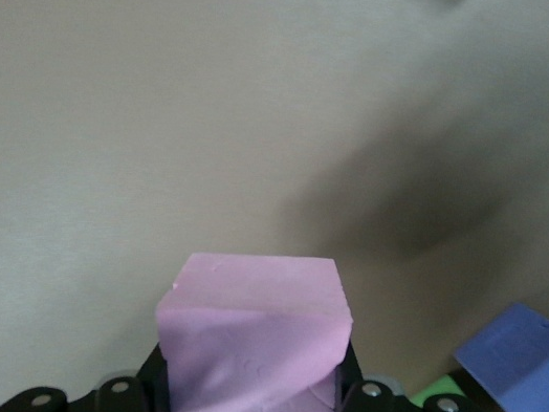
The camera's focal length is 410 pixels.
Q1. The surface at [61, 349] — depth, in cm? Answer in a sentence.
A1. Along the camera's viewing axis, the surface at [61, 349] is 28.9 cm out.

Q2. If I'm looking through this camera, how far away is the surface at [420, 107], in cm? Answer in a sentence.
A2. From the lens, the surface at [420, 107] is about 27.0 cm away.

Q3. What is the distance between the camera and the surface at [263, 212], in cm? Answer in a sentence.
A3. In camera coordinates, the surface at [263, 212] has a depth of 27.8 cm.

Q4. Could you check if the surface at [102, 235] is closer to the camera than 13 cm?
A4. No.

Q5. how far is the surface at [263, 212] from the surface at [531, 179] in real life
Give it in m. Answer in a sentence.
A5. The distance separating the surface at [531, 179] and the surface at [263, 212] is roughly 0.188 m.

